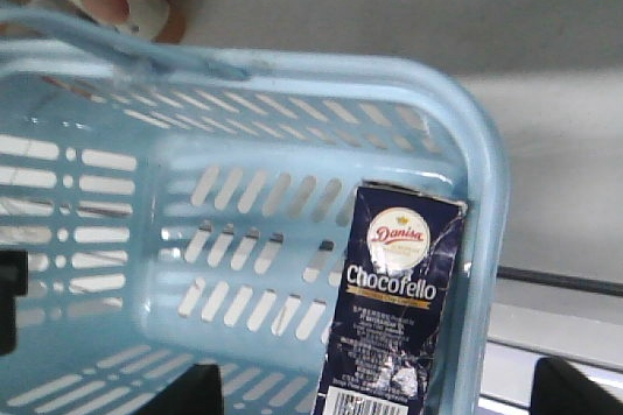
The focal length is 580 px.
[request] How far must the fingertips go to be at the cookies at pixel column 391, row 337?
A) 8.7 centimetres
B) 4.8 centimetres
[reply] A
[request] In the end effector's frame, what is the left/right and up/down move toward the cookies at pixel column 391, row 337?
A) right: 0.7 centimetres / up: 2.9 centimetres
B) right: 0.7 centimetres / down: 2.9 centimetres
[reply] B
